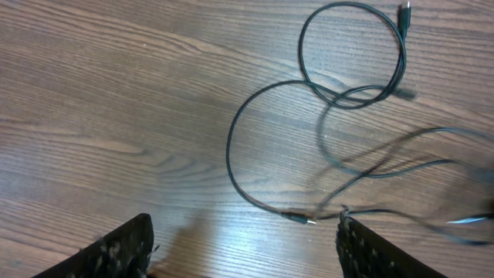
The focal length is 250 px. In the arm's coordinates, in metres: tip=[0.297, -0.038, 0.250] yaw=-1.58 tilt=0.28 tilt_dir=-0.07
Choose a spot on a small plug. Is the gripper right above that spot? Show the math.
Small plug: pixel (407, 12)
Going straight down, the gripper lands at: (244, 131)
Gap right in the image ≈ 0.208 m
Gap up in the image ≈ 0.156 m
Image right, in the arm's axes = (cos(yaw), sin(yaw)) = (cos(-1.58), sin(-1.58)) = (-0.009, -1.000)
Image up, in the arm's axes = (-sin(yaw), cos(yaw)) = (1.000, -0.009)
Move = gap right * image right + gap up * image up = 0.208 * (-0.009, -1.000) + 0.156 * (1.000, -0.009) = (0.154, -0.209) m
Goal = tip + move = (0.297, -0.038) + (0.154, -0.209) = (0.451, -0.247) m
Distance to move = sqrt(0.154^2 + (-0.209)^2) = 0.260 m
Lined up (within 0.02 m)? 0.260 >= 0.02, so no
